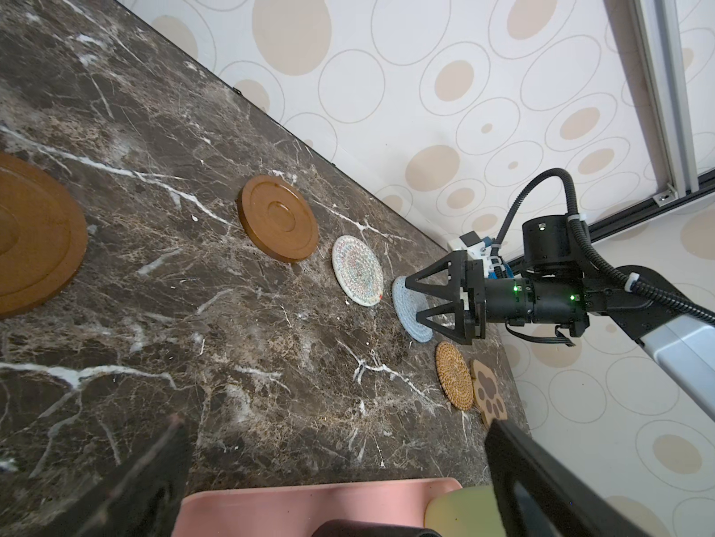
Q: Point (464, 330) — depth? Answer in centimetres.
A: 45.8
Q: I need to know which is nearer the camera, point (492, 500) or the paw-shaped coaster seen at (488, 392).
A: point (492, 500)
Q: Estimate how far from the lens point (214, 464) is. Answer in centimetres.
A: 21.8
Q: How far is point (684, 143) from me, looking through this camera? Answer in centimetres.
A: 57.7
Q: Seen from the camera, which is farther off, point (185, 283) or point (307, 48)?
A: point (307, 48)
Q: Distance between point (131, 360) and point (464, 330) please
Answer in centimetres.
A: 40.8
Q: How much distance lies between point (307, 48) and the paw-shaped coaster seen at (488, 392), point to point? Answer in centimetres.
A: 62.5
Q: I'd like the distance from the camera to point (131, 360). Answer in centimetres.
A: 20.5
